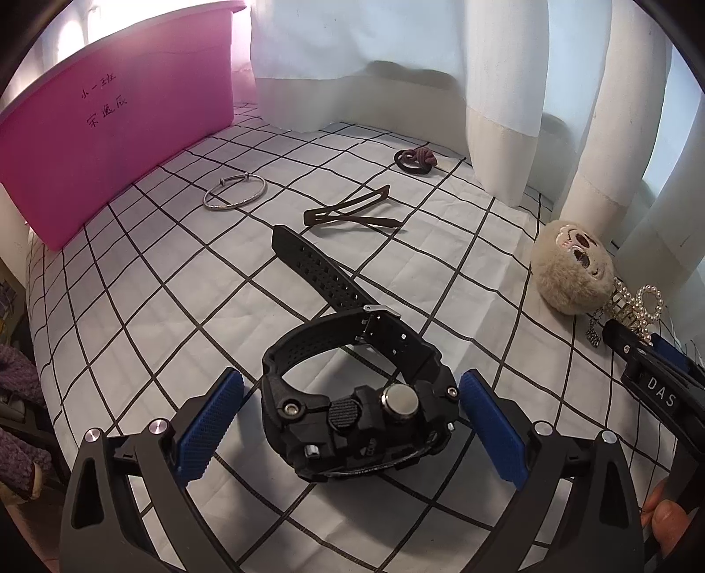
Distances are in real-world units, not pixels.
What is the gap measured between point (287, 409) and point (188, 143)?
0.345 meters

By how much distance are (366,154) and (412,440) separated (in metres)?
0.244

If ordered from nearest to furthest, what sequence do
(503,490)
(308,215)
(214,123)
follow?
(503,490)
(308,215)
(214,123)

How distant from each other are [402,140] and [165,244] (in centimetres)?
25.6

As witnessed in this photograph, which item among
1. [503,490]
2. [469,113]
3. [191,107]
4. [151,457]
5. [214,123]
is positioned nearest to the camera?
[151,457]

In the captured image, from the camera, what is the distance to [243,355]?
12.1cm

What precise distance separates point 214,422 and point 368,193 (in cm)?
18.2

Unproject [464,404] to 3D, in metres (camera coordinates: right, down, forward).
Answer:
(0.048, 0.048, 0.103)

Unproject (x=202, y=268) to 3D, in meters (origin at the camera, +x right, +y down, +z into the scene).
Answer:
(-0.094, -0.016, 0.150)

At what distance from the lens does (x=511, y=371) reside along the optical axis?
4.74 inches

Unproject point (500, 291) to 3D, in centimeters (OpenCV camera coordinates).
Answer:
(9.0, -0.2, 14.8)

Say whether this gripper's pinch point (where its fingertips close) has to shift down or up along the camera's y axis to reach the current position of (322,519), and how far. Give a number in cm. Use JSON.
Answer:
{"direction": "down", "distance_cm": 5.6}

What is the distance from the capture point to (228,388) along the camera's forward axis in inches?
3.71

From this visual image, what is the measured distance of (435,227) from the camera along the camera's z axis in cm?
17.7

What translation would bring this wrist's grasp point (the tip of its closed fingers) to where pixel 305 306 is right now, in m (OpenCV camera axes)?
(-0.024, -0.029, 0.007)

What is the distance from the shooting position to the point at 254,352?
0.122 m

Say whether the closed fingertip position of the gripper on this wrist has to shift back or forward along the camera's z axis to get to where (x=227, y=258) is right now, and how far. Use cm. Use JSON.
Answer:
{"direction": "forward", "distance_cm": 2.4}

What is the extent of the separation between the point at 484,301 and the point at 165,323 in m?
0.185

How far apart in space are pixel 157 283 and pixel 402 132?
0.294 meters

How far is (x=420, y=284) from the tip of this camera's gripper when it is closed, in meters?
0.058

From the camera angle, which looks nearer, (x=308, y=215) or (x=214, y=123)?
(x=308, y=215)

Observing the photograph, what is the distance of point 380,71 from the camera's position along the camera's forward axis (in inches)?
9.25

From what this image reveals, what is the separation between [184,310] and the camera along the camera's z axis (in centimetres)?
13.2

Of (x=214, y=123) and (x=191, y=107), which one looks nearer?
(x=191, y=107)

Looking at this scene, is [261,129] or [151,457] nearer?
[151,457]

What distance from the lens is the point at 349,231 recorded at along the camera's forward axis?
17.1 centimetres

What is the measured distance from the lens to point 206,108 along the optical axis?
0.241 metres
